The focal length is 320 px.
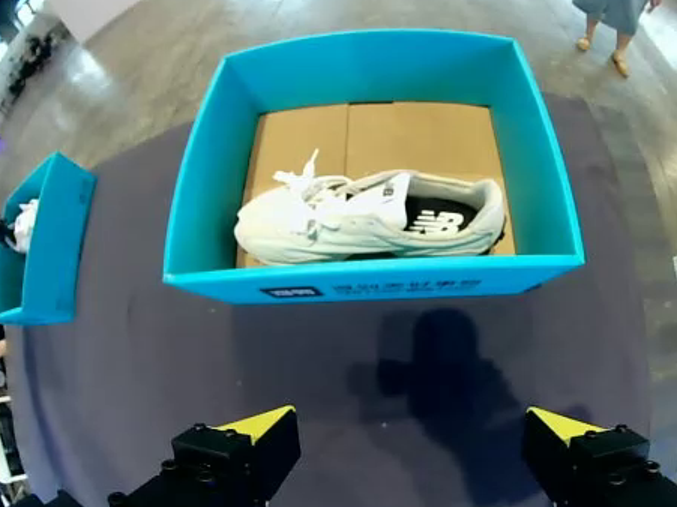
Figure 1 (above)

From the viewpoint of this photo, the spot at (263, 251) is 0.338m away.
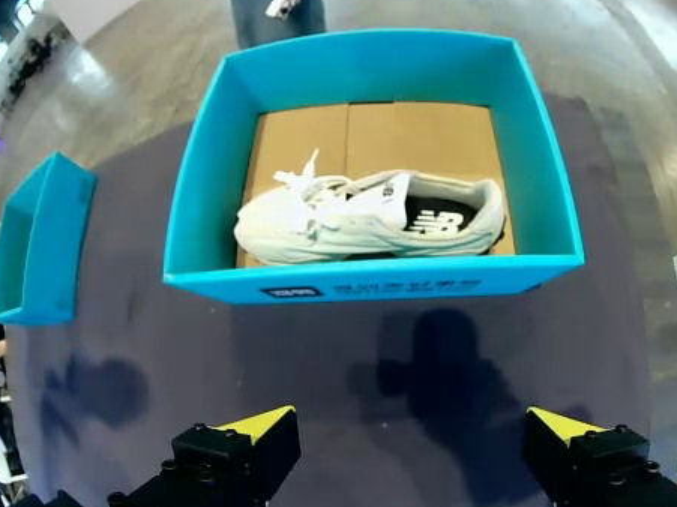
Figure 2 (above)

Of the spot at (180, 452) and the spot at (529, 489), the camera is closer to the spot at (180, 452).
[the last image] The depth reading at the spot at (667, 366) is 0.253m.
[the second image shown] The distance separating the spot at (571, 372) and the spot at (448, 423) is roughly 0.172m.
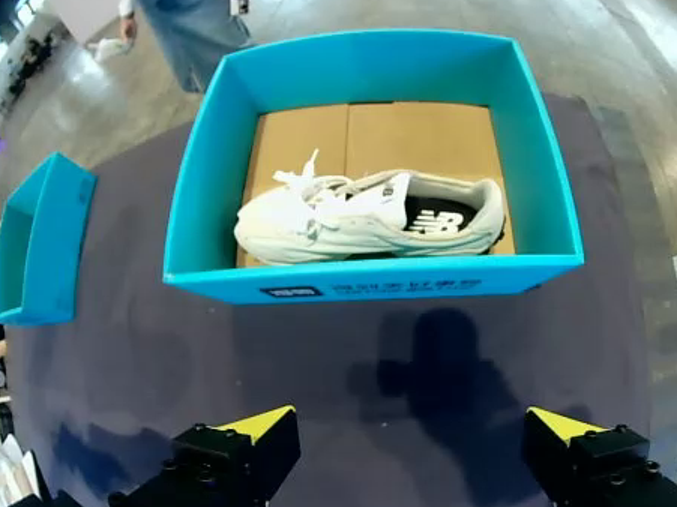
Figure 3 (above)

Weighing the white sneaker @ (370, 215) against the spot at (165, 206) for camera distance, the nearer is the white sneaker @ (370, 215).
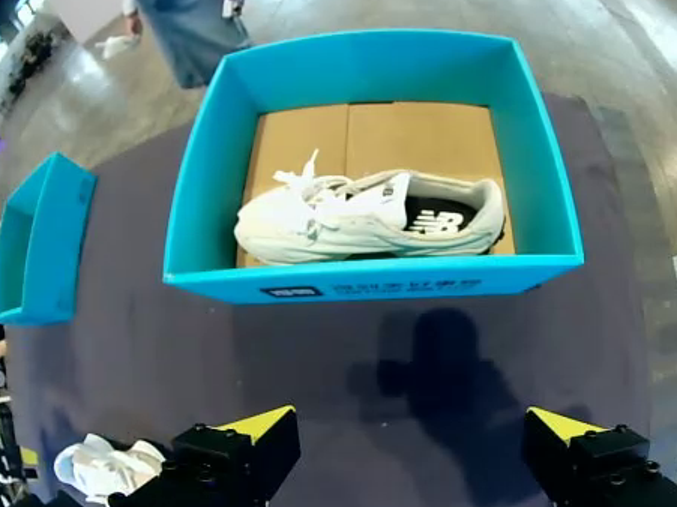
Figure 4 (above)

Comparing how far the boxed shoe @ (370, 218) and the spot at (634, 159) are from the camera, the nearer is the boxed shoe @ (370, 218).
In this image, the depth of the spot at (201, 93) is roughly 1.684m.
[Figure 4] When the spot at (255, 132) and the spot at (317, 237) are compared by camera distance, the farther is the spot at (255, 132).
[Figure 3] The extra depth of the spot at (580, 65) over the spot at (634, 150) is 0.978m.
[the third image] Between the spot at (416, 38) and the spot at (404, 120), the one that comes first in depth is the spot at (416, 38).
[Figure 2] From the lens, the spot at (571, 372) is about 0.291m away.
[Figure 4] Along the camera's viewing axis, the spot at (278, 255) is 0.332m out.
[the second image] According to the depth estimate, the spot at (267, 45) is 0.332m from the camera.
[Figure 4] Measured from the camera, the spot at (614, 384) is 0.270m away.
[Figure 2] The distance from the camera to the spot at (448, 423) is 0.306m.
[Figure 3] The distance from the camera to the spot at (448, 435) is 0.302m.
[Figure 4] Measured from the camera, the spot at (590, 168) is 0.359m away.
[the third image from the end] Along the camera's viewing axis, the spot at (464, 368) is 0.321m out.
